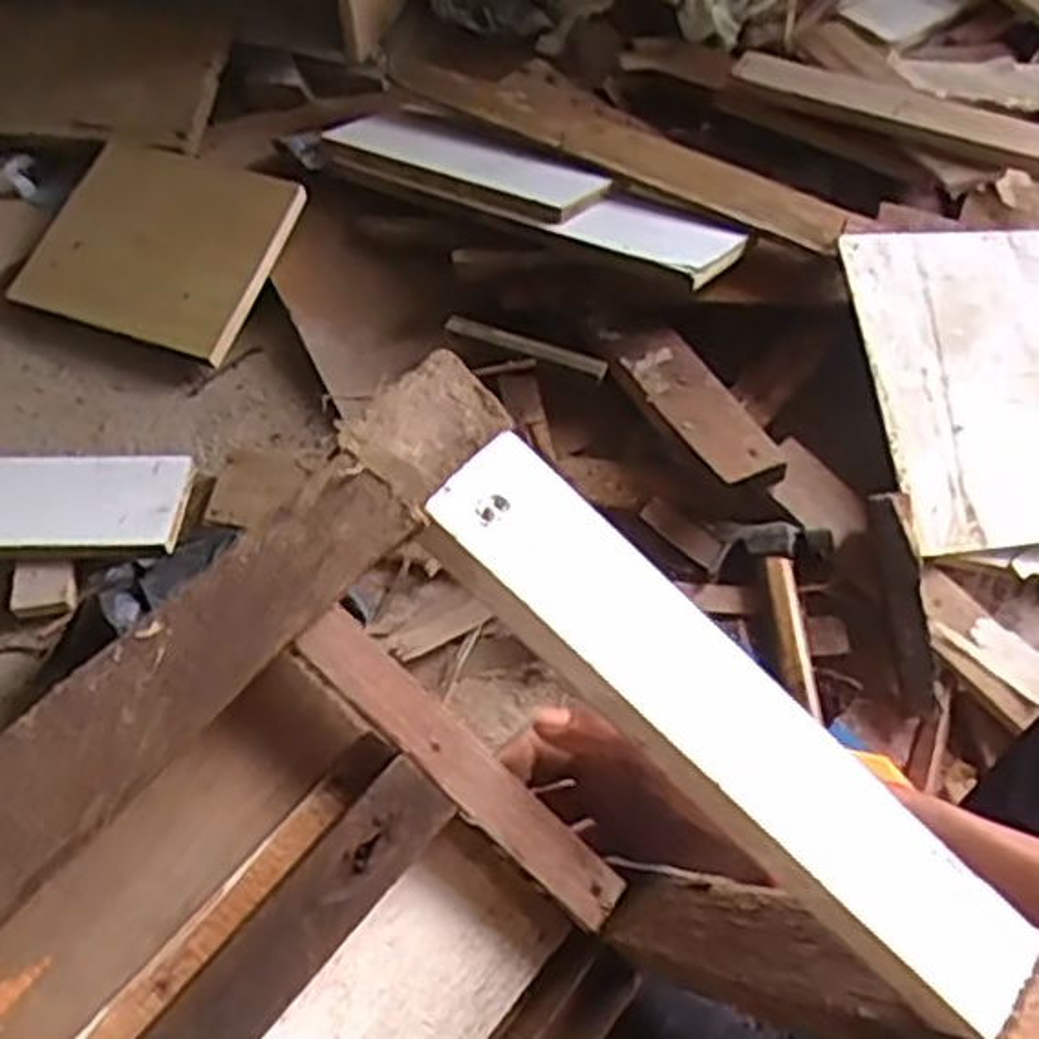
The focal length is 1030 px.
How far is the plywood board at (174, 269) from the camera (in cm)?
96.0
